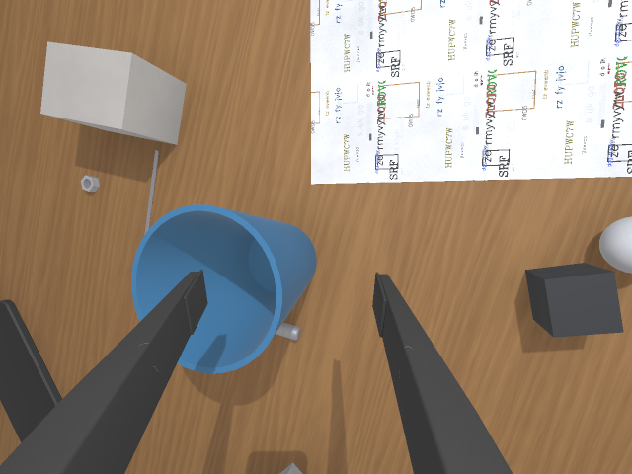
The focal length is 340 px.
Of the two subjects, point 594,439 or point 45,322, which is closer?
point 594,439

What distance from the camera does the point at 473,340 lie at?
238 millimetres

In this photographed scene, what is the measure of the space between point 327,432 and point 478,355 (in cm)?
13.1

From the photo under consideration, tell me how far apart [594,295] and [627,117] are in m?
0.111

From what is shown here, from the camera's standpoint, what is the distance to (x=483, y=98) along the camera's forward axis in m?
0.225

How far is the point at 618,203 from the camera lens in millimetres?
210

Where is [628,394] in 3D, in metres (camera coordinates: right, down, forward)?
(0.197, 0.099, 0.216)

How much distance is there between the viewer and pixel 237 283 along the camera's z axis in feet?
0.831

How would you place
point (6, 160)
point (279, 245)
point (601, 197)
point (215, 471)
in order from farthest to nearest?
point (6, 160)
point (215, 471)
point (601, 197)
point (279, 245)

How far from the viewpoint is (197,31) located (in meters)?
0.275

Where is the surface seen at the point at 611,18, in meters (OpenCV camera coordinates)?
(0.176, -0.130, 0.204)

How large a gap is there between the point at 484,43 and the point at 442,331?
0.194m

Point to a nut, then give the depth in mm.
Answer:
[87,181], 310 mm

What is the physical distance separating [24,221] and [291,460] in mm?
339

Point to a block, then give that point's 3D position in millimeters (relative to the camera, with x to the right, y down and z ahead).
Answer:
[112,92], at (-138, -98, 232)

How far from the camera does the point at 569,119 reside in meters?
0.213

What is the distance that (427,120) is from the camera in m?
0.235

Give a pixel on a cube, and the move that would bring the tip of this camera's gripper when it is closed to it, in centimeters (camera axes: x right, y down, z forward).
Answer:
(575, 299), offset (15.4, 1.6, 6.3)

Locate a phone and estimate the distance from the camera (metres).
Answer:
(23, 374), 0.343 metres

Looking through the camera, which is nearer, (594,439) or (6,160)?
(594,439)

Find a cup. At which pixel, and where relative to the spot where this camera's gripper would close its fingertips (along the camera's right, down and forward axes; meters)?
(226,278), offset (-0.054, 0.011, 0.118)

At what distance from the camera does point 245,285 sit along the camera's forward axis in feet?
0.850
